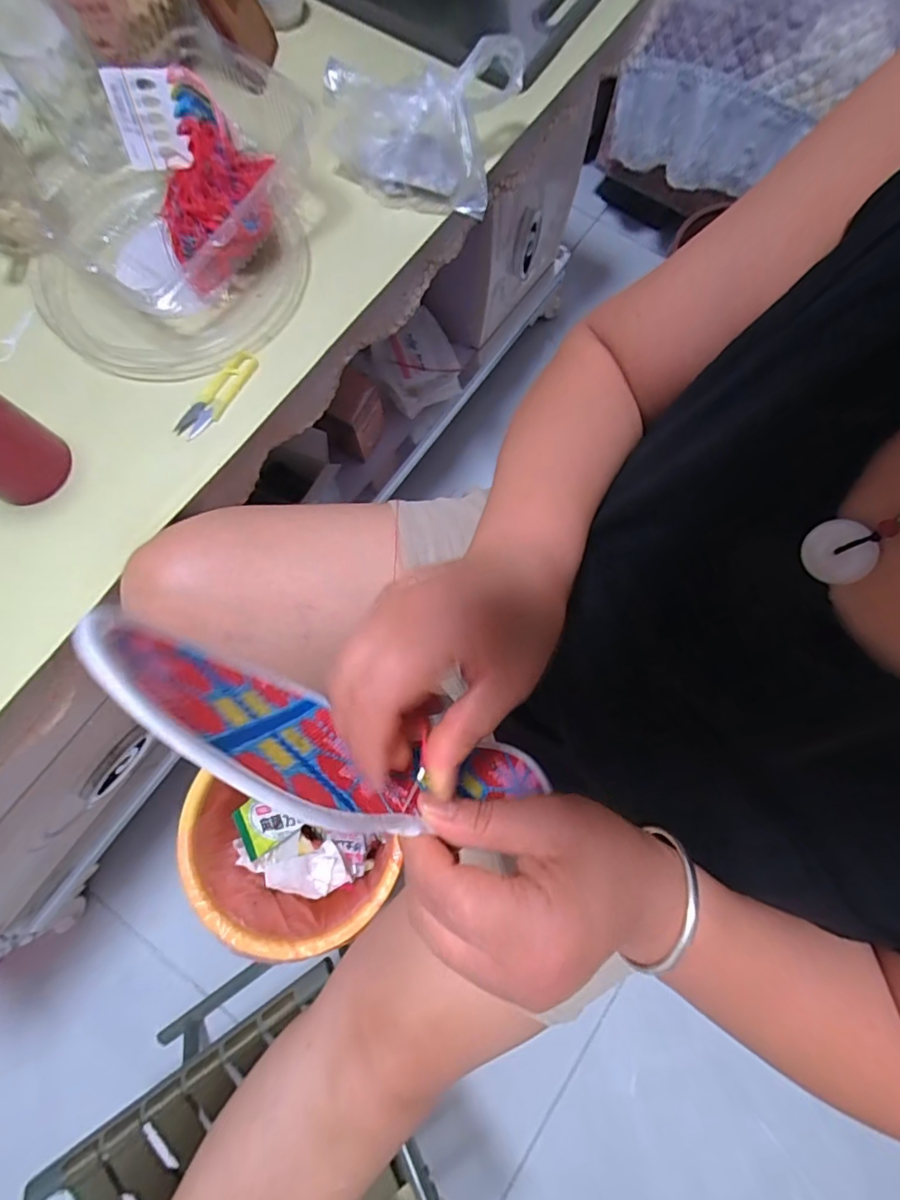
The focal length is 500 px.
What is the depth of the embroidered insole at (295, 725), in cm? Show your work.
Edge pixels: (74, 629), (548, 792)
Real size ≈ 21.9 cm
Apparent size = √((548 − 74)² + (792 − 629)²) = 501 px
Depth = focal length × real size / apparent size = 500 × 21.9 / 501 = 21.9 cm
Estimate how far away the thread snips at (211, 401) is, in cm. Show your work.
Edge pixels: (252, 354), (184, 437)
Real size ≈ 9.3 cm
Apparent size = √((252 − 184)² + (437 − 354)²) = 107 px
Depth = focal length × real size / apparent size = 500 × 9.3 / 107 = 43.5 cm
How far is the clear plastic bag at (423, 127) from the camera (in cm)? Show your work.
Edge pixels: (323, 84), (523, 84)
Real size ≈ 18.5 cm
Apparent size = 523 − 323 = 200 px
Depth = focal length × real size / apparent size = 500 × 18.5 / 200 = 46.2 cm
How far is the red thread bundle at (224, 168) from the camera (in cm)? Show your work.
Edge pixels: (203, 82), (194, 288)
Real size ≈ 18.0 cm
Apparent size = √((203 − 194)² + (288 − 82)²) = 206 px
Depth = focal length × real size / apparent size = 500 × 18.0 / 206 = 43.7 cm
